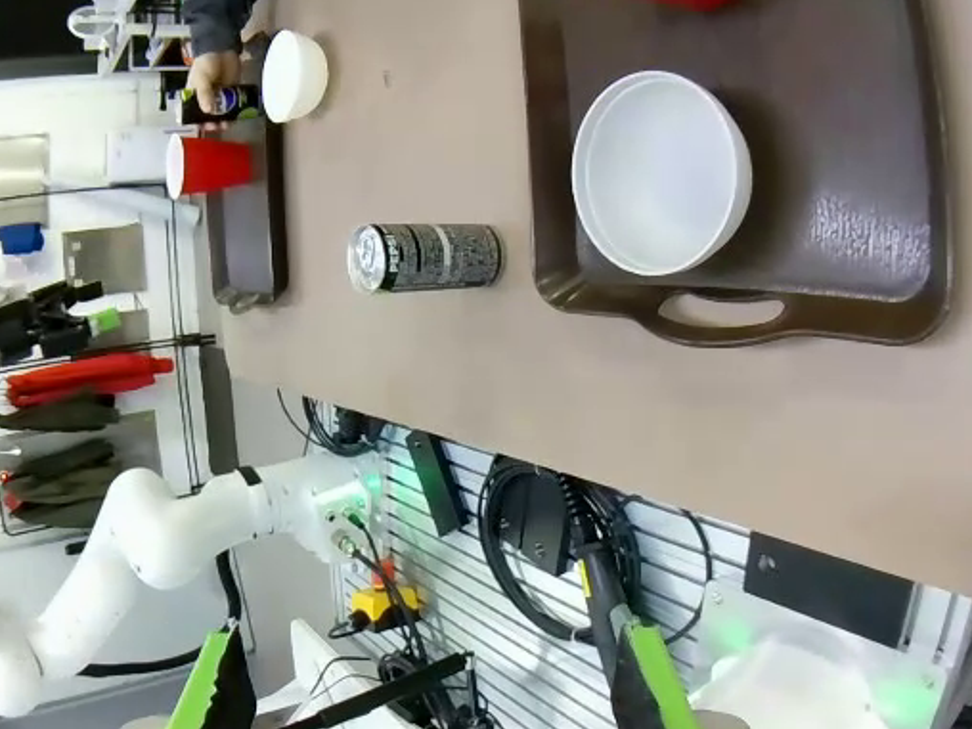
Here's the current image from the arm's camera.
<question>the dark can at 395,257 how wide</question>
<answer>0.049 m</answer>
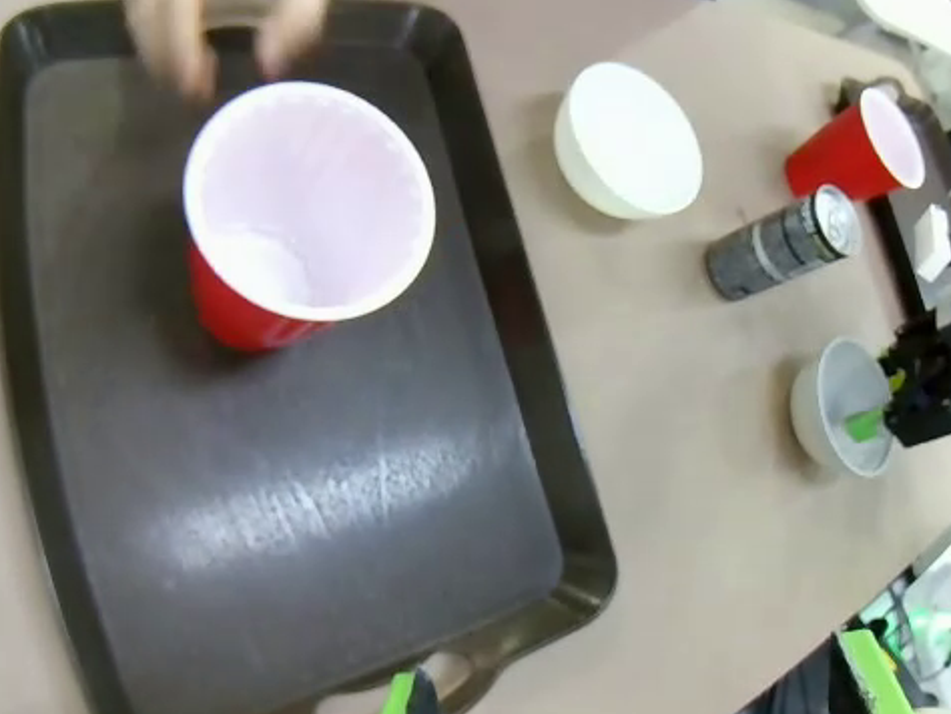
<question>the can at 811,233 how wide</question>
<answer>0.049 m</answer>
